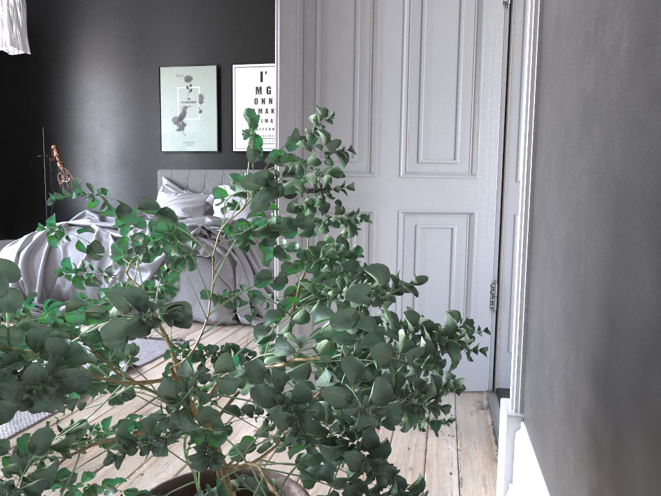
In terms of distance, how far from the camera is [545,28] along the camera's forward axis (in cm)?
149

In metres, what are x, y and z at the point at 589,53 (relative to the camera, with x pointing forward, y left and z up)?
(1.01, -0.46, 0.36)

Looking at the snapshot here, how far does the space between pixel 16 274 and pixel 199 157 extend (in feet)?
23.1

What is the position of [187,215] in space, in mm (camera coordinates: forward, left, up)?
(6614, 1652, 509)

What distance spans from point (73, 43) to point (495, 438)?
24.5 ft

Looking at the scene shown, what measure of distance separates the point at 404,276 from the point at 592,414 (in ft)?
6.20

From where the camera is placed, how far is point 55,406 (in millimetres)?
567

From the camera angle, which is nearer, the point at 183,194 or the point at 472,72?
the point at 472,72

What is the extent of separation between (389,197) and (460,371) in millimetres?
933

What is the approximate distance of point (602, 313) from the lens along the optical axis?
0.88 meters

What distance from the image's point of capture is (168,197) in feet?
22.2

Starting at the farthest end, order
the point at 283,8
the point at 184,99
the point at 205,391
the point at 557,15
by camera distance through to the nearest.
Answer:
1. the point at 184,99
2. the point at 283,8
3. the point at 557,15
4. the point at 205,391

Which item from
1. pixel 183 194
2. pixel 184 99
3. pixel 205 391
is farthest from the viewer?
pixel 184 99

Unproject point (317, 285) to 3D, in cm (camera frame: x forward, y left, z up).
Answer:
(104, 2, -5)

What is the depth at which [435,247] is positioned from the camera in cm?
279

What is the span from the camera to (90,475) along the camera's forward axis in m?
0.98

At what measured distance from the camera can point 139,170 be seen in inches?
296

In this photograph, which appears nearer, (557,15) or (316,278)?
(316,278)

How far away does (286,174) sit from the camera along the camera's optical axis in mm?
782

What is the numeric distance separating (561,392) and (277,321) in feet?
1.92

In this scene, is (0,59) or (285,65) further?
(0,59)

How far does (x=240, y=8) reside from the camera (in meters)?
7.03

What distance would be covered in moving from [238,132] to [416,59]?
15.6 ft
